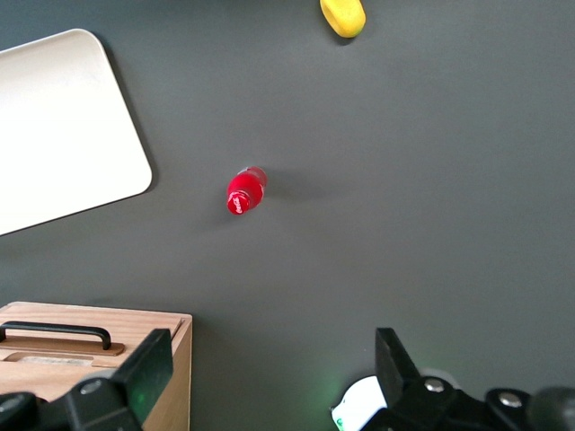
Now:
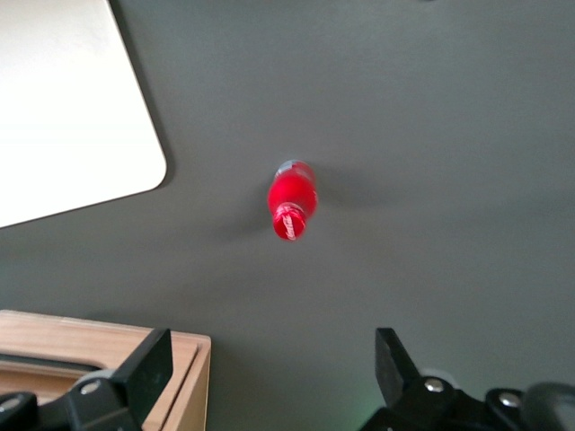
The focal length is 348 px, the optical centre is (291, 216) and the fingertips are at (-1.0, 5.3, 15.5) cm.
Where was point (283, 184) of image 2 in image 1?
[237, 179]
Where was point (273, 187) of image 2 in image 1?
[231, 182]
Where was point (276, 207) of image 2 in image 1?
[229, 194]
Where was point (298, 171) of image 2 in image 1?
[251, 171]
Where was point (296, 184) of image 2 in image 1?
[247, 179]
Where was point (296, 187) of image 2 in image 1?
[245, 180]
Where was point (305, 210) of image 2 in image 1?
[251, 195]
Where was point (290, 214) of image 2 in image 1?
[238, 196]
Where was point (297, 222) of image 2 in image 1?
[244, 202]
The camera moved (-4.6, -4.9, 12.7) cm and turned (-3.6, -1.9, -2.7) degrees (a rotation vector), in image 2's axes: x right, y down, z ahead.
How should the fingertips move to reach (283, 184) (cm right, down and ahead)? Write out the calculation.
Match in image 1: (237, 179)
Lens distortion: small
Without the rotation = (237, 179) rotated by (3.6, 1.9, 2.7) degrees = (251, 155)
Shift in x = 251 - 283 = -32 px
Pixels from centre = 251 - 291 = -40 px
Depth = (focal length · move right - pixels from centre · move ahead) / shift = (348 · (-4.6) - (-40) · 12.7) / (-32) = (-1600.8 - (-508)) / (-32) = -1092.8 / (-32) = 34.1 cm
Right of the camera = (x - centre x) · depth / focal length = (283 - 291) · 34.1 / 348 = -0.8 cm
Down from the camera = (y - centre y) · depth / focal length = (184 - 216) · 34.1 / 348 = -3.1 cm
Offset = (right, down, depth) - fingertips = (-0.8, -3.1, 34.1) - (-1.0, 5.3, 15.5) = (0.2, -8.4, 18.6) cm
If I closed now, would that point be between the fingertips? no
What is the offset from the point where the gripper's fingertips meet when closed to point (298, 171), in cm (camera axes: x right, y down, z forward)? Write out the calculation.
Match in image 1: (251, 171)
Lens distortion: small
Without the rotation = (251, 171) rotated by (3.6, 1.9, 2.7) degrees = (265, 147)
Shift in x = 265 - 298 = -33 px
Pixels from centre = 265 - 291 = -26 px
Depth = (focal length · move right - pixels from centre · move ahead) / shift = (348 · (-4.6) - (-26) · 12.7) / (-33) = (-1600.8 - (-330.2)) / (-33) = -1270.6 / (-33) = 38.5 cm
Right of the camera = (x - centre x) · depth / focal length = (298 - 291) · 38.5 / 348 = 0.8 cm
Down from the camera = (y - centre y) · depth / focal length = (171 - 216) · 38.5 / 348 = -5.0 cm
Offset = (right, down, depth) - fingertips = (0.8, -5.0, 38.5) - (-1.0, 5.3, 15.5) = (1.8, -10.3, 23.0) cm
If I closed now, would that point be between the fingertips? no
